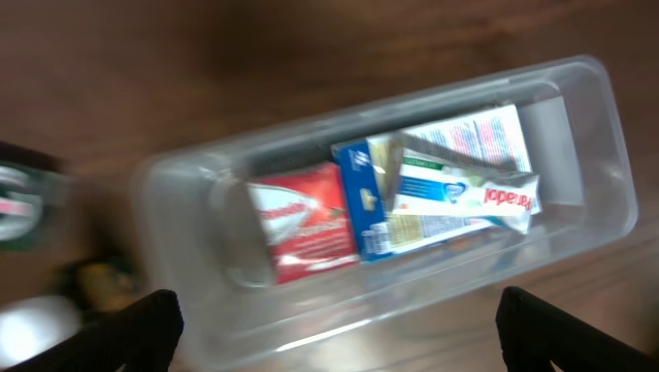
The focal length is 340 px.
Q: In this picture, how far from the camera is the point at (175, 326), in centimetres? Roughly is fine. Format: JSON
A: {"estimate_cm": 9}
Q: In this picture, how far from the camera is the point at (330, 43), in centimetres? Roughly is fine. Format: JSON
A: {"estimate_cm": 30}
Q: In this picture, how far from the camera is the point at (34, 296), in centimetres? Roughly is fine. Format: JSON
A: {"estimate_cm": 27}
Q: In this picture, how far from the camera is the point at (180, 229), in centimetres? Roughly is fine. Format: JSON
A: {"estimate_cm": 28}
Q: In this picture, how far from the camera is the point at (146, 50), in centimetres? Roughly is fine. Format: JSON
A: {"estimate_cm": 27}
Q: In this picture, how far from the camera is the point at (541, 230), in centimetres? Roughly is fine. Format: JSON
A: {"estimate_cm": 29}
